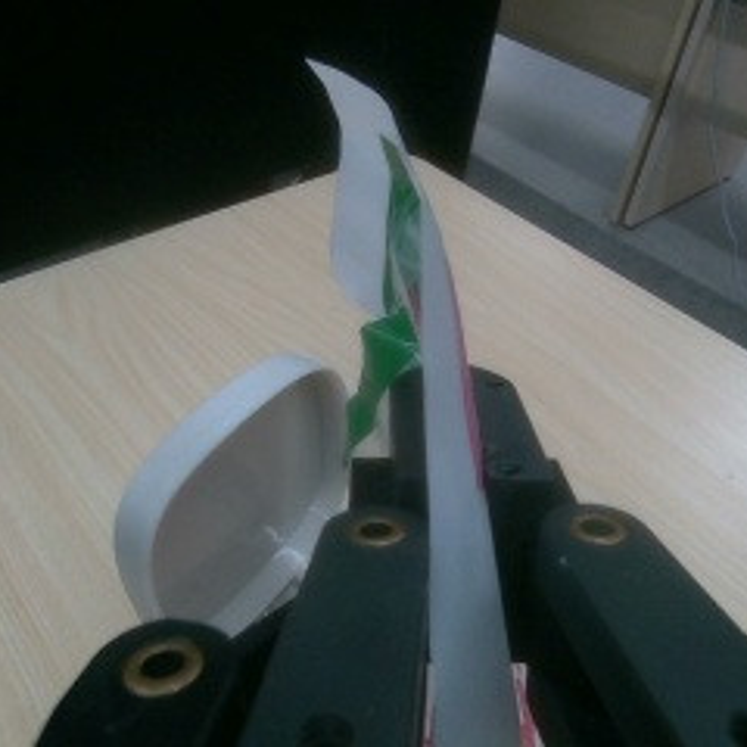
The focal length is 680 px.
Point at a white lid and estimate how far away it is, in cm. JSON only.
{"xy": [234, 496], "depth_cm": 16.9}
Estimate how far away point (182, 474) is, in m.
0.140
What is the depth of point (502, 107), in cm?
227.6
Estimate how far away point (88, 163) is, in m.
0.778
